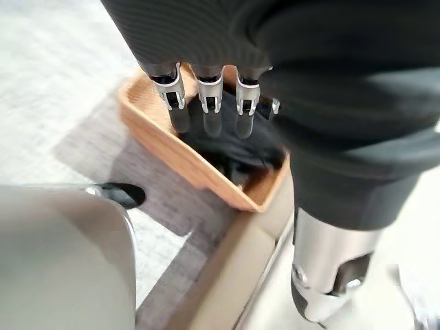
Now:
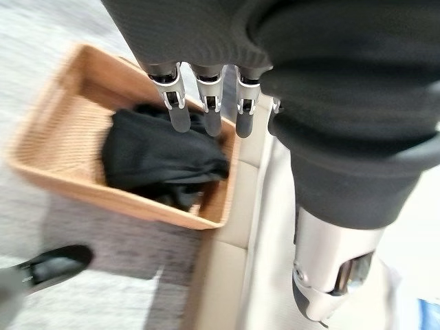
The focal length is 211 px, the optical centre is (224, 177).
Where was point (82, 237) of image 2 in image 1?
[141, 181]
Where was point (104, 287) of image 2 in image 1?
[145, 227]
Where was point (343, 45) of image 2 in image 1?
on the gripper
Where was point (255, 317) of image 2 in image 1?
[268, 299]
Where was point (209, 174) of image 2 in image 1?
[263, 161]
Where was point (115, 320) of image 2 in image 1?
[145, 258]
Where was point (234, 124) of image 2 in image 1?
hidden
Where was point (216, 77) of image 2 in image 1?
on the gripper
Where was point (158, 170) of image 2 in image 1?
[223, 143]
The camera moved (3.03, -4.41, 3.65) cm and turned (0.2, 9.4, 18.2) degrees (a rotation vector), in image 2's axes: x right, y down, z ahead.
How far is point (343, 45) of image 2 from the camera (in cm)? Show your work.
In image 1: it moves with the camera, so can't triangulate
Depth by eye ≈ 4.4 cm
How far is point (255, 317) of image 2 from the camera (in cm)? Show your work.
In image 1: (268, 299)
Lens distortion: small
Corrected for the turn = (268, 299) rotated by (-0.2, -9.4, -18.2) degrees = (268, 282)
Shift in y = 282 - 317 = -35 px
Pixels from centre = 282 - 177 = 105 px
Depth = (focal length · move down - pixels from centre · move ahead) / shift = (211 · (-4.41) - 105 · 3.65) / (-35) = (-930.51 - 383.25) / (-35) = -1313.76 / (-35) = 37.5 cm
